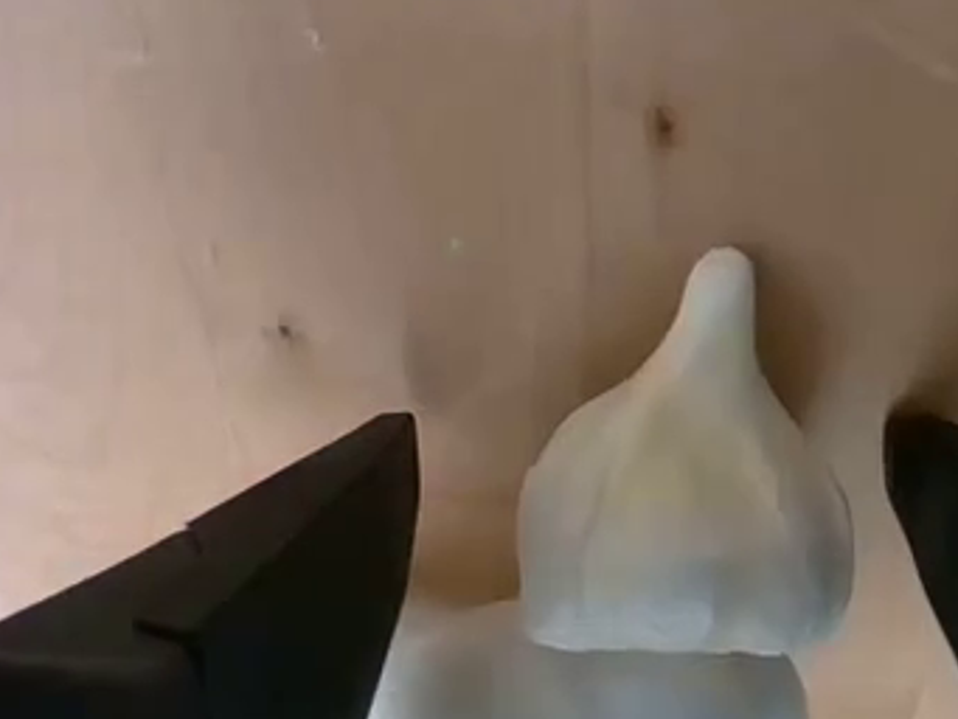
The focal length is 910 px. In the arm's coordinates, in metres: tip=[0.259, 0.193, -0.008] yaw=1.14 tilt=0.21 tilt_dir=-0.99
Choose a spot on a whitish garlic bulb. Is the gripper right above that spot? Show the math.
Whitish garlic bulb: at (686, 515)
Where the gripper would land: (673, 465)
Offset right in the image ≈ 0.002 m
Offset up in the image ≈ 0.011 m, after correcting for the viewing angle (in raw pixels, the point is below the landing spot)
Image right, in the arm's axes = (cos(yaw), sin(yaw)) = (cos(1.14), sin(1.14)) = (0.418, 0.909)
Image up, in the arm's axes = (-sin(yaw), cos(yaw)) = (-0.909, 0.418)
Move = offset right × image right + offset up × image up = 0.002 × (0.418, 0.909) + 0.011 × (-0.909, 0.418) = (-0.009, 0.006) m
Target = tip + move = (0.259, 0.193) + (-0.009, 0.006) = (0.250, 0.199) m
Length of the move = √((-0.009)² + 0.006²) = 0.011 m
Lined up (within 0.02 m)? 0.011 < 0.02, so yes
